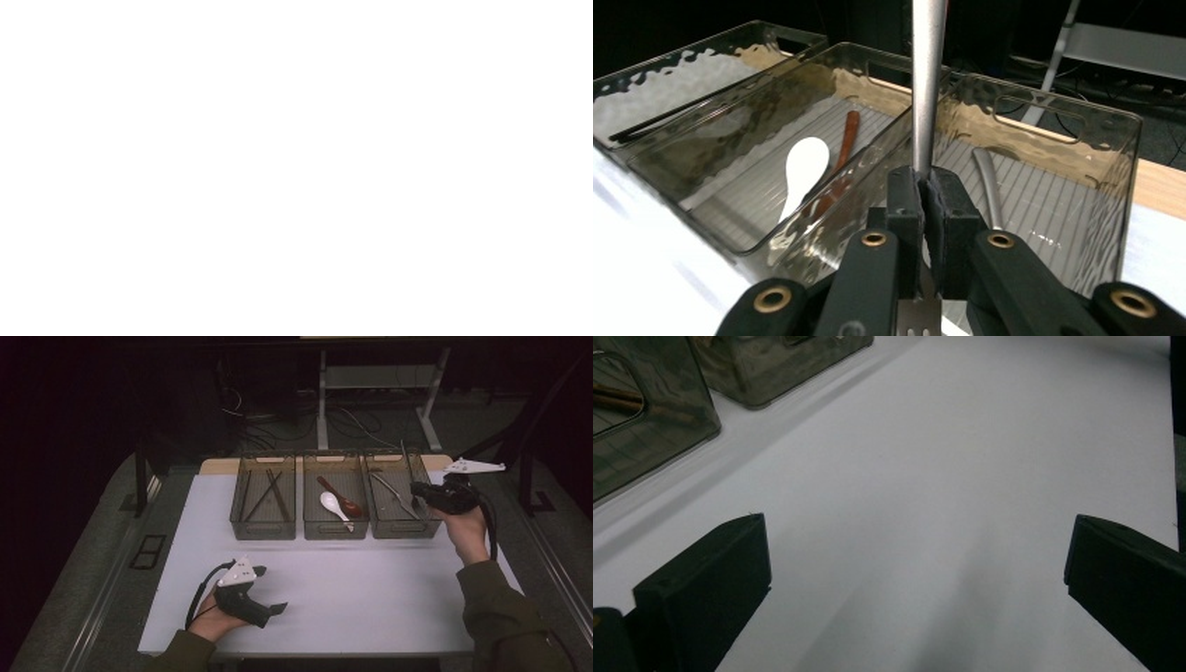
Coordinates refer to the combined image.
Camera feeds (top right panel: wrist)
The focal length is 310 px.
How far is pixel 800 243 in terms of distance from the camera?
0.650 ft

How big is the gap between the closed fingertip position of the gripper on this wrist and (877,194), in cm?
14.6

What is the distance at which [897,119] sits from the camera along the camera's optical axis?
255mm

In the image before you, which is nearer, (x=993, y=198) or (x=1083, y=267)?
(x=1083, y=267)

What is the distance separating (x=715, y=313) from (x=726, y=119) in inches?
7.19

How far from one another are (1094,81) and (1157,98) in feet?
0.95

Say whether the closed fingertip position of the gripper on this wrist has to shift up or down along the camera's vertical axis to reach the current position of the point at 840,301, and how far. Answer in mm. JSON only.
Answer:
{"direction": "down", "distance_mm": 16}

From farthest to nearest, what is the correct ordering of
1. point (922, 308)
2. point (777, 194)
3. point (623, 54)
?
point (623, 54) > point (777, 194) > point (922, 308)

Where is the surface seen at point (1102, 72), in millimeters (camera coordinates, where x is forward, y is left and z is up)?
(1611, -1141, 513)

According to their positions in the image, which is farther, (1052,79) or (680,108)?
(1052,79)

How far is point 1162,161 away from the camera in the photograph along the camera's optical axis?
1.22 m

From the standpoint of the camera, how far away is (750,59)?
47.4 centimetres

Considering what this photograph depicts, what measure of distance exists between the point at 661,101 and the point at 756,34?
16.6 centimetres

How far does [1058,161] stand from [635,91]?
488mm

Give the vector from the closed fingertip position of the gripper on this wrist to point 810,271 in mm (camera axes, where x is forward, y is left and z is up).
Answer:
(108, 66, -69)

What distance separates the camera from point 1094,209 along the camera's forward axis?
0.27 m

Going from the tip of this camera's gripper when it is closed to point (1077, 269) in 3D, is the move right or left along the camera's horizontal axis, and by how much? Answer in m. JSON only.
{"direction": "right", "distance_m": 0.137}

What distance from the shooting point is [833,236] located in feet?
0.74

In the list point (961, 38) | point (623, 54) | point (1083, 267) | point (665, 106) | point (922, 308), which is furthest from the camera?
point (961, 38)

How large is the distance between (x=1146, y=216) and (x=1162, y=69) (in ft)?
4.66

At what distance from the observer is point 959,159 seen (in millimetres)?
326

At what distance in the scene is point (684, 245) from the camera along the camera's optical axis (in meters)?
0.27

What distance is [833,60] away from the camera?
386 millimetres

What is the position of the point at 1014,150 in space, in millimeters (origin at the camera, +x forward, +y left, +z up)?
(322, -133, 19)

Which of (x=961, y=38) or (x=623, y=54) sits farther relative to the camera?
(x=961, y=38)

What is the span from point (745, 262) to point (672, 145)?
167 mm

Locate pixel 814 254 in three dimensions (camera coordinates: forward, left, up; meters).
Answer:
(0.214, 0.052, -0.061)
